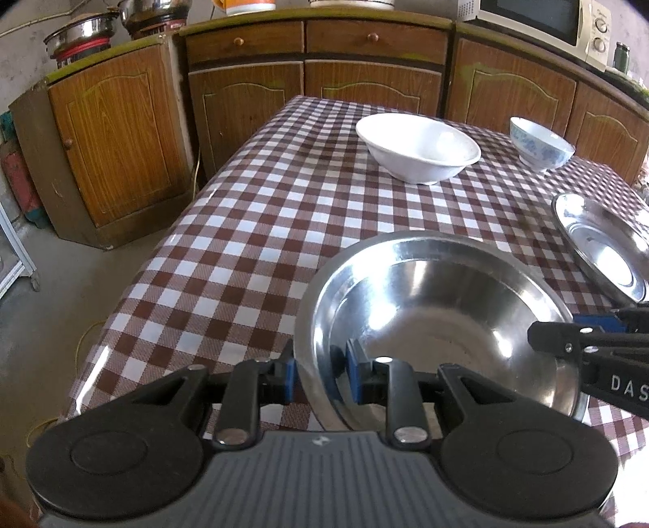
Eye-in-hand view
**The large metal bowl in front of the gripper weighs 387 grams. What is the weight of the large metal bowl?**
The large metal bowl weighs 387 grams.

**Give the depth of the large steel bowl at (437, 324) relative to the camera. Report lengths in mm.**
187 millimetres

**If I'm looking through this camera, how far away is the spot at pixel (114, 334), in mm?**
175 millimetres

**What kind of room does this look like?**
A kitchen.

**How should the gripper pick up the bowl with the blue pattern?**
Gently, by the rim.

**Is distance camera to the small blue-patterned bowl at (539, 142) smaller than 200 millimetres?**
no

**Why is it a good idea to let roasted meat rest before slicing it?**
Resting helps the meat keep more of its juices when it is cut.

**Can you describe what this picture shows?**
A black gripper reaches over a table with a checked cloth that holds bowls and a metal dish, with wooden cabinets behind it.

